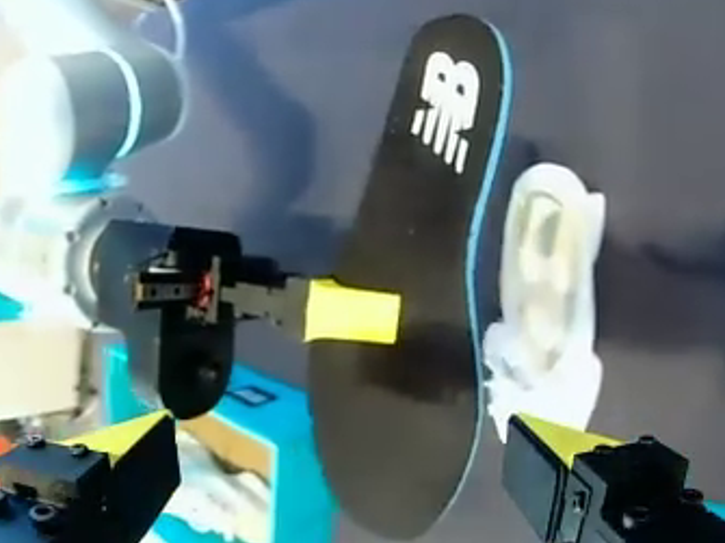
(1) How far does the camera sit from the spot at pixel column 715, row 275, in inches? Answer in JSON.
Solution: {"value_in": 13.9}
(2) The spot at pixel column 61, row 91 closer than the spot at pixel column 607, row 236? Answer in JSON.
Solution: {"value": true}
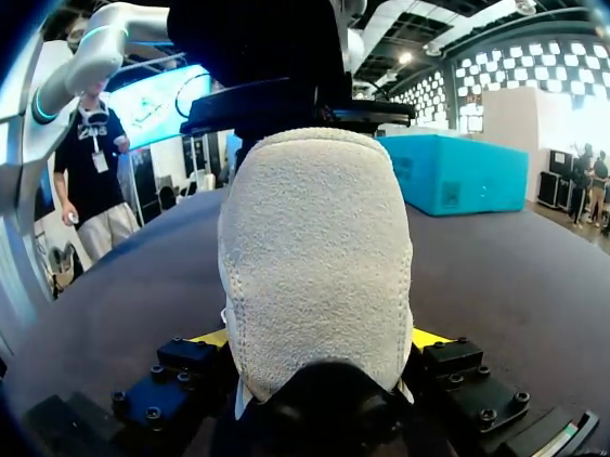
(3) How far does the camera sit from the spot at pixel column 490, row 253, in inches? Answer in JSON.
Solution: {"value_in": 8.3}
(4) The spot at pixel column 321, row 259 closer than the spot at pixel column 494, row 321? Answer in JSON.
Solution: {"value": true}
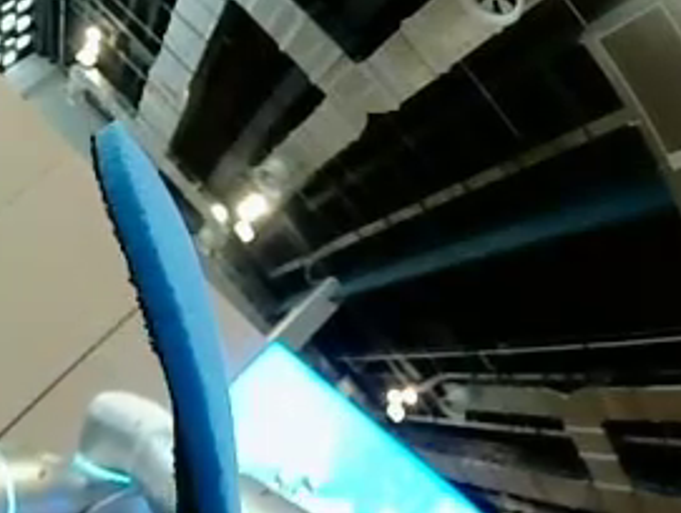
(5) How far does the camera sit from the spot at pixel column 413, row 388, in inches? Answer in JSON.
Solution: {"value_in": 328.9}
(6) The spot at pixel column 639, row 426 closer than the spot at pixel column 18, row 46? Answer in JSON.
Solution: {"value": true}
